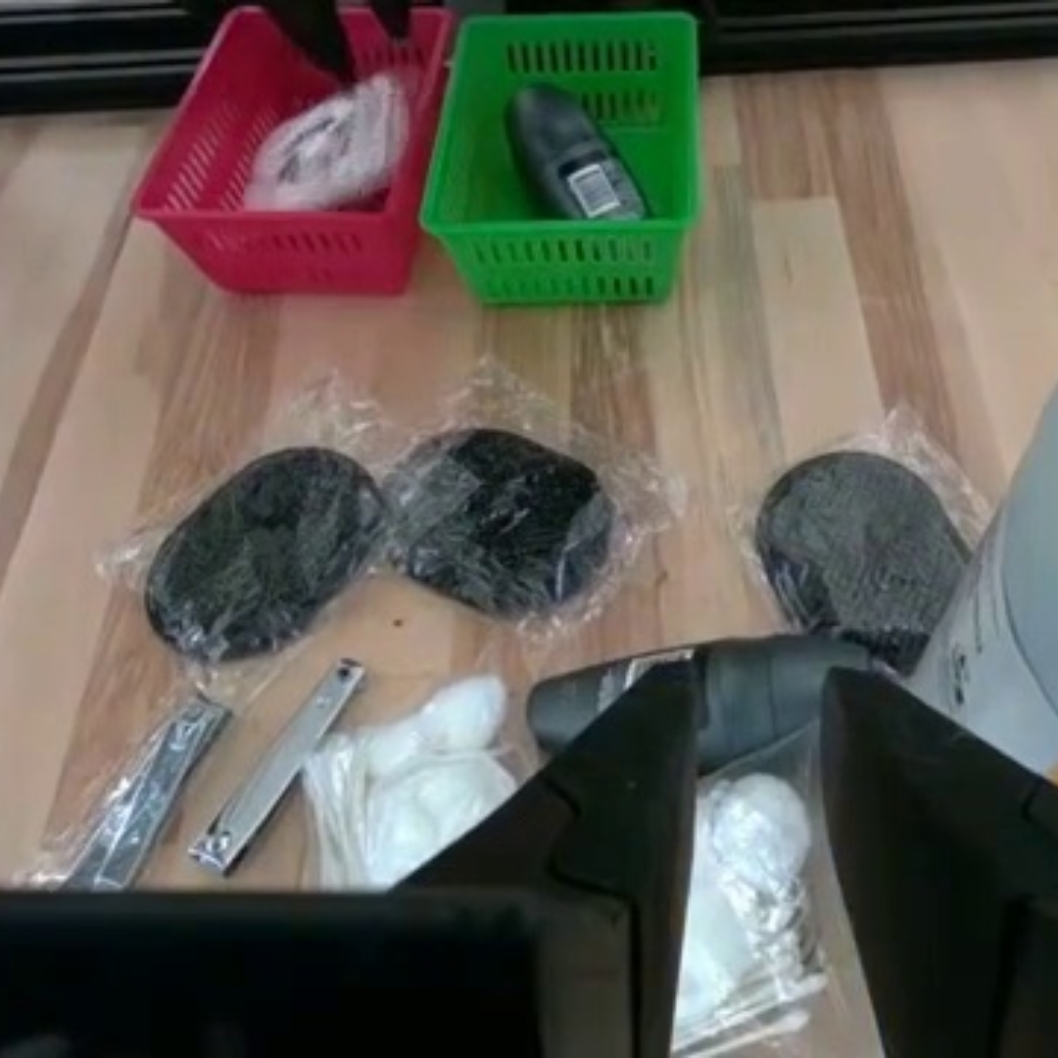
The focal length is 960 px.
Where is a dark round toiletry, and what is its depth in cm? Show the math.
Position in the image: (271, 545)
Endpoints: (174, 645), (356, 463)
Apparent size = sqrt((356 - 174)^2 + (645 - 463)^2) = 257 px
Physical size: about 9.6 cm
Distance from the camera = focal length * physical size / apparent size = 960 * 9.6 / 257 = 35.9 cm
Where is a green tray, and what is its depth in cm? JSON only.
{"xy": [618, 60], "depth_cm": 46.6}
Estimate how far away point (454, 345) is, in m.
0.43
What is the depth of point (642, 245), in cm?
39.6
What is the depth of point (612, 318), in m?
0.43
